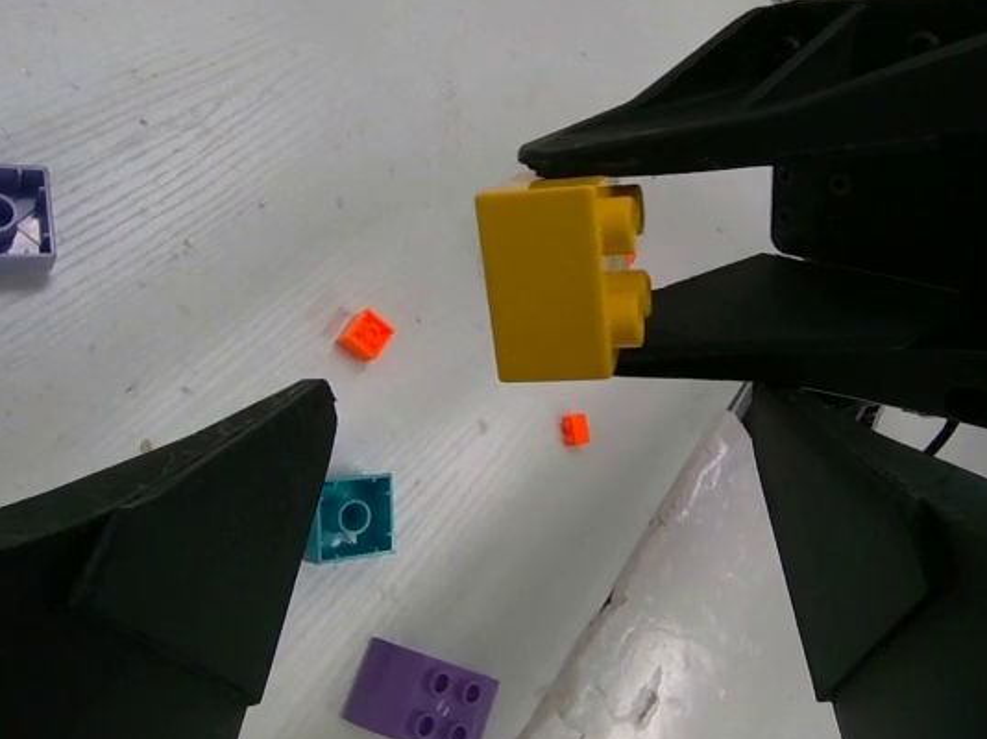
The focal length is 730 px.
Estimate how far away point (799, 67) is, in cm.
13.8
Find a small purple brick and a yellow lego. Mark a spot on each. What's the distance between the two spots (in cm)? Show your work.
Small purple brick: at (409, 697), depth ~ 28.8 cm
Yellow lego: at (566, 309), depth ~ 12.1 cm
Offset in the image plane ~ 16.6 cm
Depth offset = 28.8 - 12.1 = 16.7 cm
Distance = sqrt(offset in the image plane**2 + depth offset**2) = sqrt(16.6**2 + 16.7**2) = 23.5 cm
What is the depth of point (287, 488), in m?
0.125
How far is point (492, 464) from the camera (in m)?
0.351
